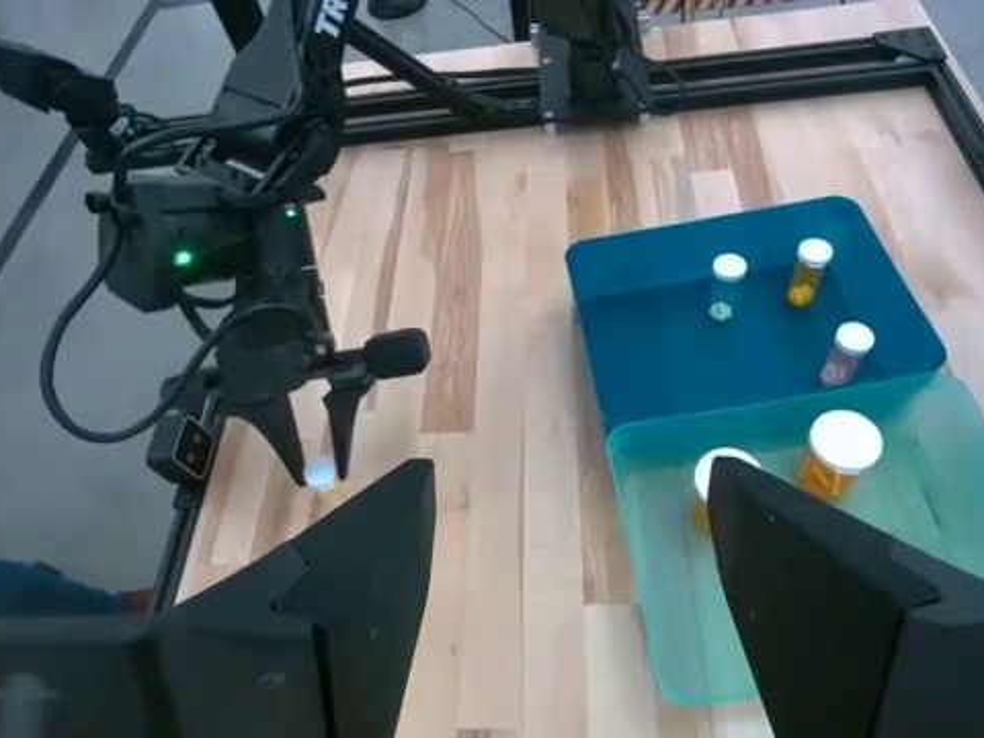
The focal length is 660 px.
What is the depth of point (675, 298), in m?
0.620
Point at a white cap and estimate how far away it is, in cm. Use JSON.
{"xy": [847, 443], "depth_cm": 44.4}
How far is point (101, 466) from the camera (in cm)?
167.1
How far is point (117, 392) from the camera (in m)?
1.794
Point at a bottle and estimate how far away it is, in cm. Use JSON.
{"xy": [814, 249], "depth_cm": 54.9}
